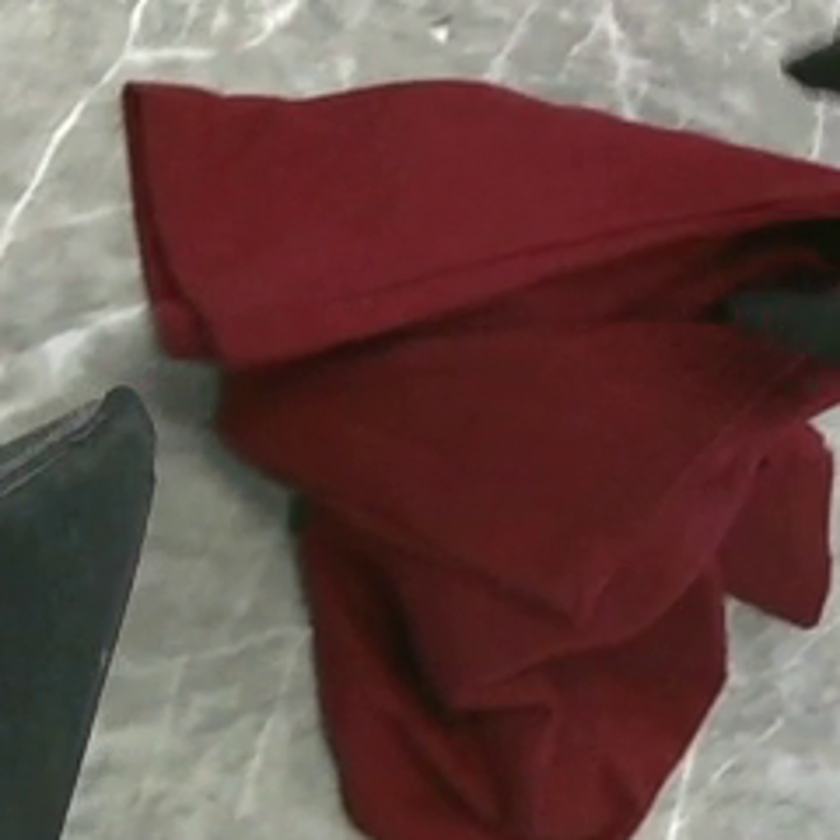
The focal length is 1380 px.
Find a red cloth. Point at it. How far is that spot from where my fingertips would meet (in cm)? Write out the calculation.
Where the fingertips would meet: pixel (535, 441), depth ~ 14.9 cm
Red cloth: pixel (449, 288), depth ~ 35.3 cm
Ahead = object depth - fingertip depth = 35.3 - 14.9 = 20.4 cm
Right of the fingertips ~ -3.0 cm
Down from the fingertips ~ -1.5 cm
Distance = sqrt(ahead**2 + right**2 + down**2) = sqrt(20.4**2 + (-3.0)**2 + (-1.5)**2) = 20.7 cm
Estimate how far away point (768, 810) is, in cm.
49.5
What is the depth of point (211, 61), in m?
0.420
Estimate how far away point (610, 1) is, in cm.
55.7
